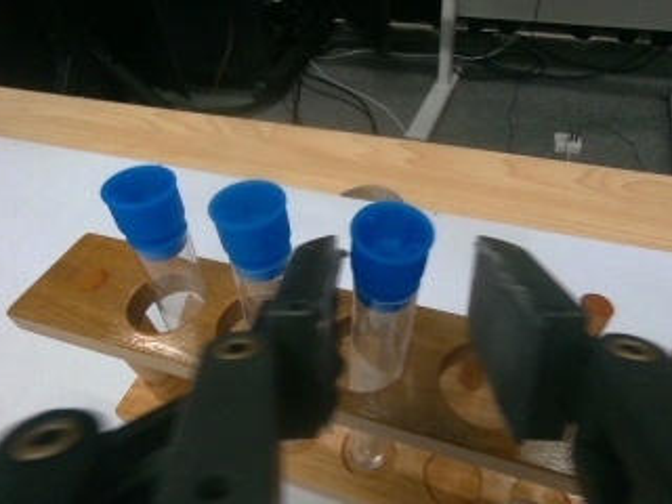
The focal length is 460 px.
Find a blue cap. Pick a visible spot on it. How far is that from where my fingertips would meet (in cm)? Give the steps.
Where the fingertips would meet: at (396, 278), depth ~ 11.2 cm
Blue cap: at (248, 206), depth ~ 9.8 cm
Ahead = object depth - fingertip depth = 9.8 - 11.2 = -1.4 cm
Right of the fingertips ~ -3.3 cm
Down from the fingertips ~ -1.6 cm
Distance = sqrt(ahead**2 + right**2 + down**2) = sqrt((-1.4)**2 + (-3.3)**2 + (-1.6)**2) = 3.9 cm
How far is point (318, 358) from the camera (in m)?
0.072
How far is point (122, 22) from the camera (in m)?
1.325
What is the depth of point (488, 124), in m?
1.433
